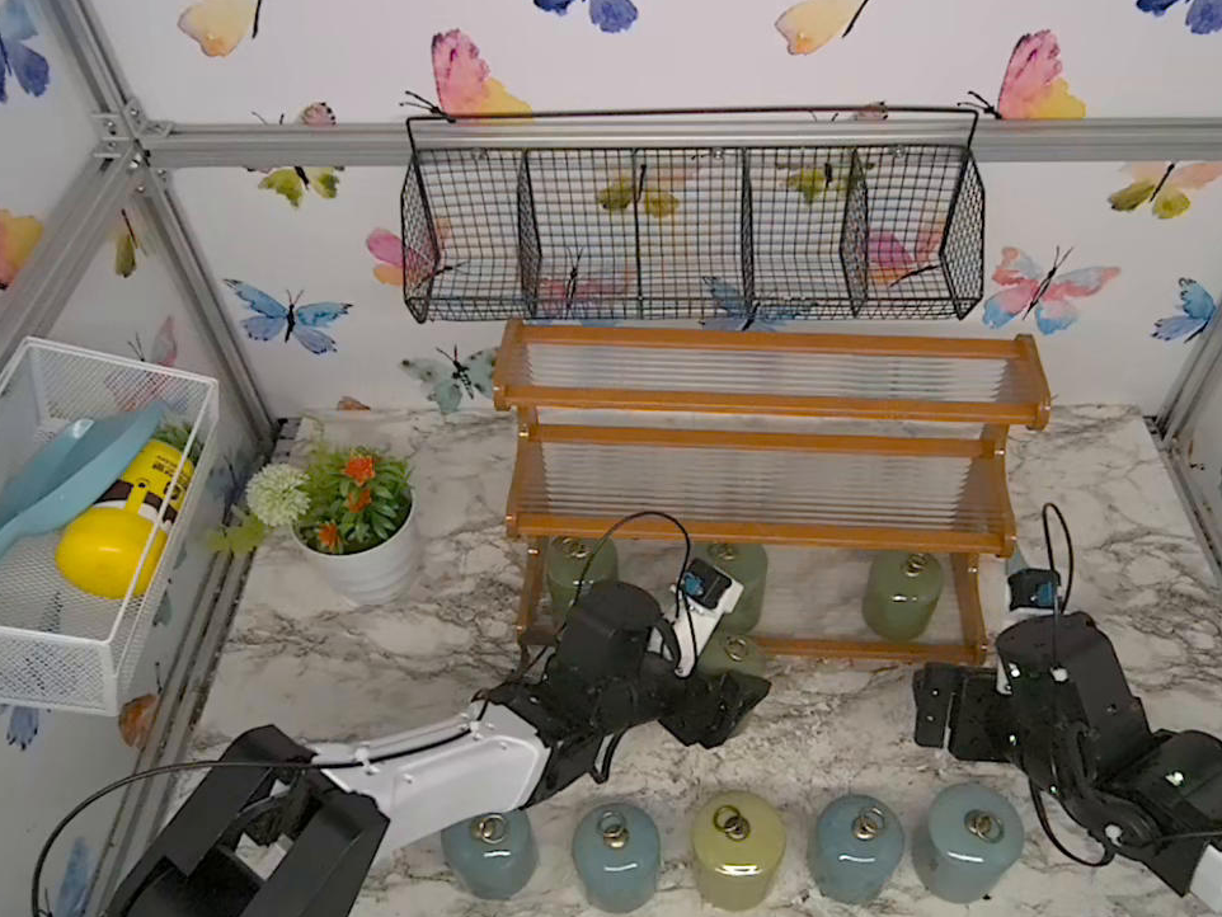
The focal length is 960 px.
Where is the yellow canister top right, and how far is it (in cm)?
(739, 845), 80.5 cm
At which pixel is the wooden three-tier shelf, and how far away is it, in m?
(847, 493), 1.165 m
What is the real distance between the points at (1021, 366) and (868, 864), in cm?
46.6
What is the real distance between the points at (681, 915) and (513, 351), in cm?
53.5
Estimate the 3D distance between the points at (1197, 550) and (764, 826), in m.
0.649
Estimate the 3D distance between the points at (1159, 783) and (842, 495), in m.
0.638
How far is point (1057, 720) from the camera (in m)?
0.602
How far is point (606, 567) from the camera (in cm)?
98.0
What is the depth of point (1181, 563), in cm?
110.0
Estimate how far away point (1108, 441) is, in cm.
122.2
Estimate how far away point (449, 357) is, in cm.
119.6
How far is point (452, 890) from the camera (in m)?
0.867
